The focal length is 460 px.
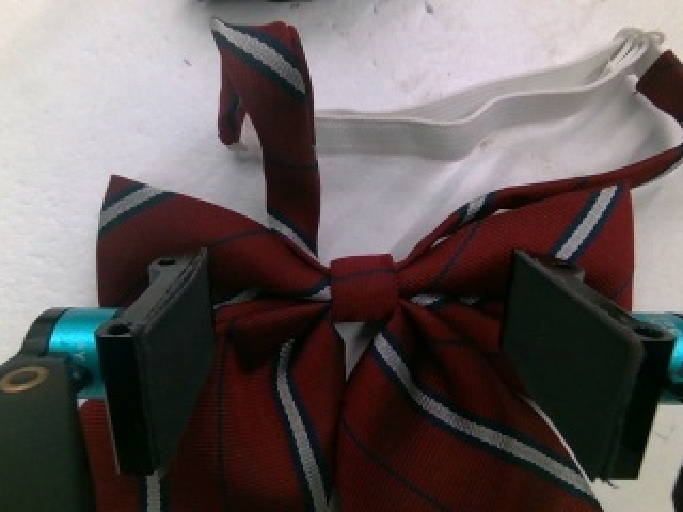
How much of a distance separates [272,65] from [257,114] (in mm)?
10

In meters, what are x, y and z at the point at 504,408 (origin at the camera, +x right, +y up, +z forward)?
(0.034, -0.032, 0.098)

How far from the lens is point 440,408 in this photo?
0.344 ft

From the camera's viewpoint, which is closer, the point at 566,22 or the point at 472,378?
the point at 472,378

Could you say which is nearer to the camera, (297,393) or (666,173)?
(297,393)

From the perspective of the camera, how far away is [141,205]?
10.5cm

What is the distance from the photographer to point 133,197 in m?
0.10

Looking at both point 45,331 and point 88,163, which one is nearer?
point 45,331

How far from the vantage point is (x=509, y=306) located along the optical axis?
0.300ft

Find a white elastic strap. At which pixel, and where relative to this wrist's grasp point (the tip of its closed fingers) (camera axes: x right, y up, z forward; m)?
[468,118], offset (0.029, 0.042, 0.008)

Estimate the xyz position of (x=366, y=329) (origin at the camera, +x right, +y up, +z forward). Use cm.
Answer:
(0.6, -1.8, 11.6)

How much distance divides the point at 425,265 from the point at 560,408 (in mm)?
42

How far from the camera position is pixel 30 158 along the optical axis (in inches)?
4.92

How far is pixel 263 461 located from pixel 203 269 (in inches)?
1.77

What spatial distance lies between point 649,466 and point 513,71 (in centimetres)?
11.1

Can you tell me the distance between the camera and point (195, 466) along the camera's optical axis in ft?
0.32

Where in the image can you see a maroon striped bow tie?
(363, 286)

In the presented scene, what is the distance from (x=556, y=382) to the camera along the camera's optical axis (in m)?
0.08

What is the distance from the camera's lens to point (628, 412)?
0.07 meters
